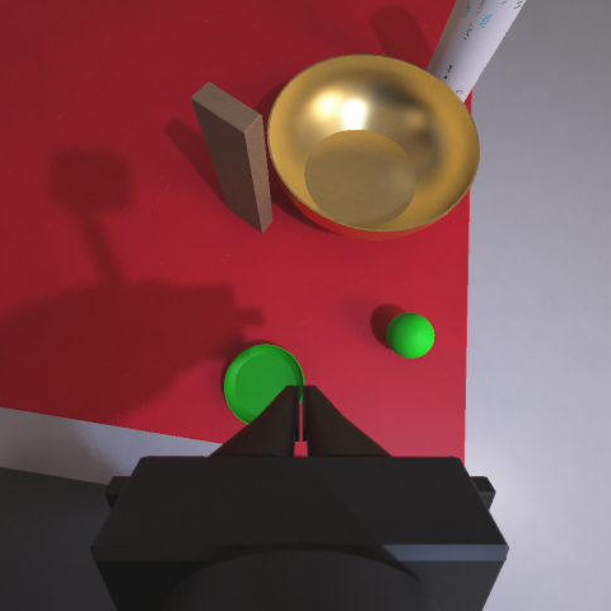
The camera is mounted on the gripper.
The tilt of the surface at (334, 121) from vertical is 50°.
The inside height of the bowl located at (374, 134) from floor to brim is 5.5 cm.
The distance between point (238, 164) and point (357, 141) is 17.5 cm.
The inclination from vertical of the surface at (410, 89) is 20°.
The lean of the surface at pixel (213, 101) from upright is 89°.
